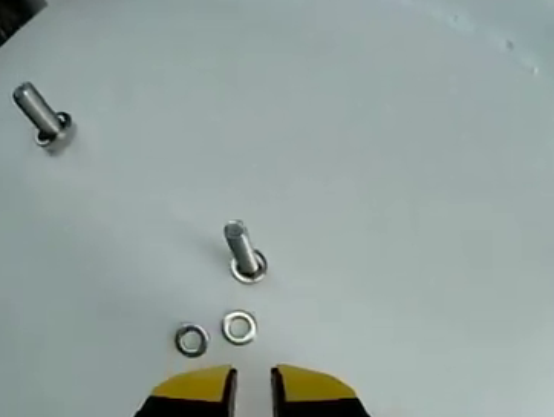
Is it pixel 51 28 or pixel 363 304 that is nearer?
pixel 363 304

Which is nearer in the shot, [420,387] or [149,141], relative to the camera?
[420,387]

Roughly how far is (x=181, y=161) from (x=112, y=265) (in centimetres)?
8.4

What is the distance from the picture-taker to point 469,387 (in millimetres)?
145

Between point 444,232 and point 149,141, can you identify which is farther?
point 149,141

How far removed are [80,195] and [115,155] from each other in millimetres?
40

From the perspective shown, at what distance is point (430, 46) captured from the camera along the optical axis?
0.892 feet

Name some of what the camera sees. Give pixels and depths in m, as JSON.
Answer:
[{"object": "threaded stud", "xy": [242, 252], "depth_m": 0.143}, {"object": "white table", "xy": [418, 166], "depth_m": 0.209}]

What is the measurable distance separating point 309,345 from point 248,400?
0.145 feet

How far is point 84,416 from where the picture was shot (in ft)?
0.454

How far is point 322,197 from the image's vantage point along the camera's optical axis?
0.653ft

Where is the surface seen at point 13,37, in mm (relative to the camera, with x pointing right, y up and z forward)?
(-431, 299, 348)

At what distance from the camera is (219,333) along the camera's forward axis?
0.539 ft

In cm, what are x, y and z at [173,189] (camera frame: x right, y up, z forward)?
(-6.7, 1.3, 20.4)

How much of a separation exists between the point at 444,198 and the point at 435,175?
0.018 m

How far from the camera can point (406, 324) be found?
16.4cm

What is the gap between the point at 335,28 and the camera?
28.0 centimetres

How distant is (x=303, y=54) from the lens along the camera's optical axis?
0.855 ft
